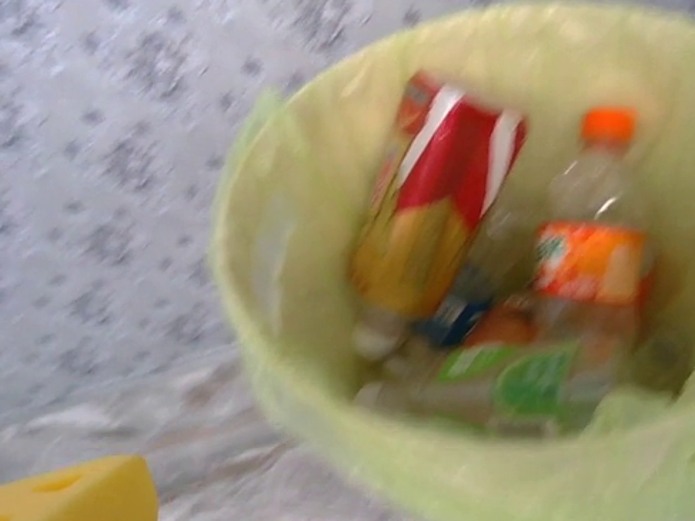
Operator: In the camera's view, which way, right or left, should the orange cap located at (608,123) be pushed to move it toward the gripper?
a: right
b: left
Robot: b
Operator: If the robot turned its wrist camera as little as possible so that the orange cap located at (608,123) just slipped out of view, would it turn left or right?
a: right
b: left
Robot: b
